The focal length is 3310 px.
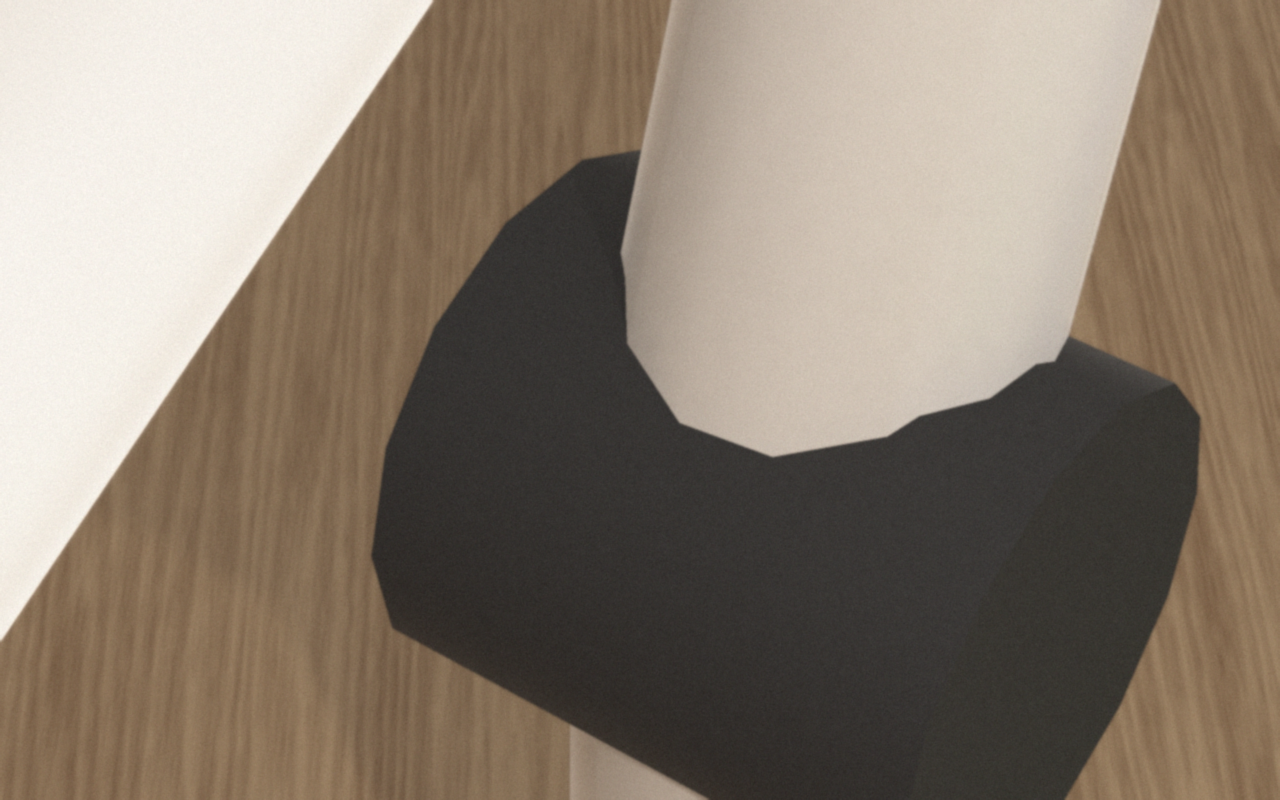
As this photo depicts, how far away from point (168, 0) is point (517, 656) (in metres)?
0.312

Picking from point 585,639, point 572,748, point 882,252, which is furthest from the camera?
point 572,748

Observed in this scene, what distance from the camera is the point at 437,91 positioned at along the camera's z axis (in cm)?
105.4

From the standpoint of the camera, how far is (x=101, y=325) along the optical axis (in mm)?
308

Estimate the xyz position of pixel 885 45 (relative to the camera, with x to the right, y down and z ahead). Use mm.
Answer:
(40, -57, 533)

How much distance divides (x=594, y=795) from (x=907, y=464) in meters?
0.117

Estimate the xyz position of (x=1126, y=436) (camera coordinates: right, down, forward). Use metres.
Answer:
(0.085, 0.006, 0.578)

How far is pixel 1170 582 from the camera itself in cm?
63.9

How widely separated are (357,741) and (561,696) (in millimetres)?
249

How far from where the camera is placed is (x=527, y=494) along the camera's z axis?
23.07 inches

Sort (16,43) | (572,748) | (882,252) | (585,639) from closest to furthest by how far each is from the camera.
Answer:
1. (16,43)
2. (882,252)
3. (585,639)
4. (572,748)

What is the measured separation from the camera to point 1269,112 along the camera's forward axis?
41.46 inches

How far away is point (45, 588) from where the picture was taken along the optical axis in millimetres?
885

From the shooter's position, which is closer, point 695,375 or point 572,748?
point 695,375

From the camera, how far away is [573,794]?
663mm

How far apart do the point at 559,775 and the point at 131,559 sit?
0.139 m

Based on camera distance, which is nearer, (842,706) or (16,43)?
(16,43)

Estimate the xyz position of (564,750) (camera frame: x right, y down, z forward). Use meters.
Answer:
(-0.019, 0.090, 0.845)

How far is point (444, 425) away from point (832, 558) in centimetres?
7.9

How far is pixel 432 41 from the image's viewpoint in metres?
1.074

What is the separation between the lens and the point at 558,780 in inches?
32.96
